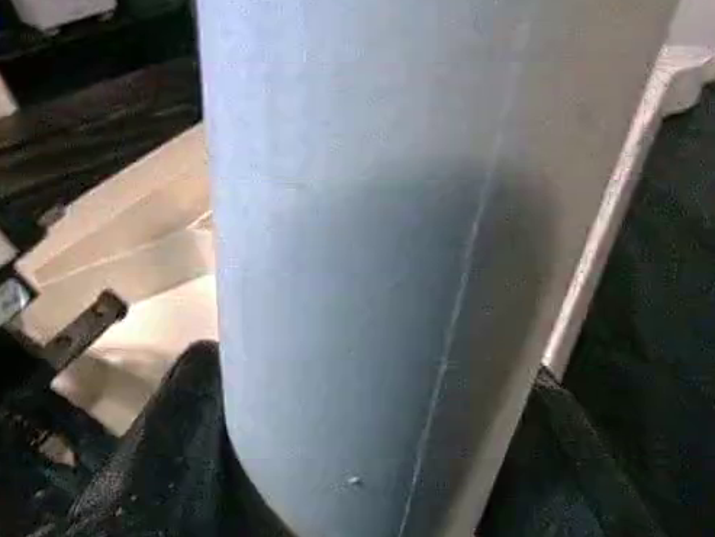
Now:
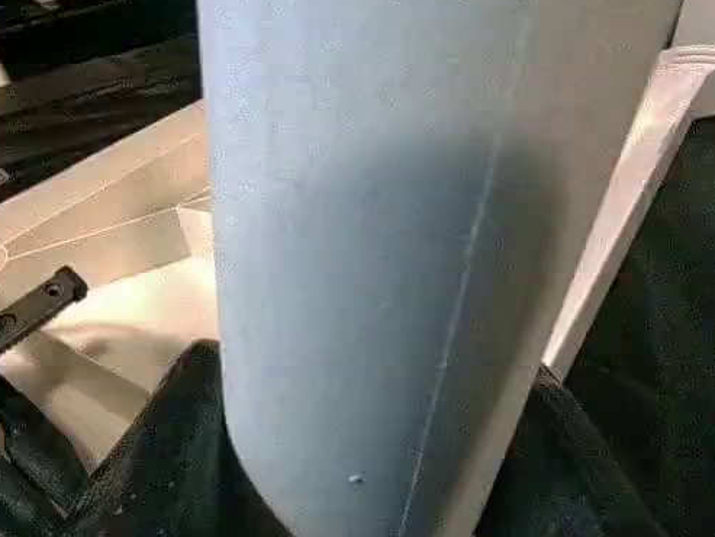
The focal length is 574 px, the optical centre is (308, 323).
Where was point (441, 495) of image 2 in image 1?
on the gripper
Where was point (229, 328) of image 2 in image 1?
on the gripper
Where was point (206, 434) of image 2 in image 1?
on the gripper
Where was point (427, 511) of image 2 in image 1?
on the gripper
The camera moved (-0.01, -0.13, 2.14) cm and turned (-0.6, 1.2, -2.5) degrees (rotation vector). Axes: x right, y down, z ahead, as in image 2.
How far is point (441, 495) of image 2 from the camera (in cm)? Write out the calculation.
In image 1: it moves with the camera, so can't triangulate
Depth by eye ≈ 6.6 cm
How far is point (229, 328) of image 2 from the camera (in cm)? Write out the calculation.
In image 1: it moves with the camera, so can't triangulate
Depth by eye ≈ 6.2 cm
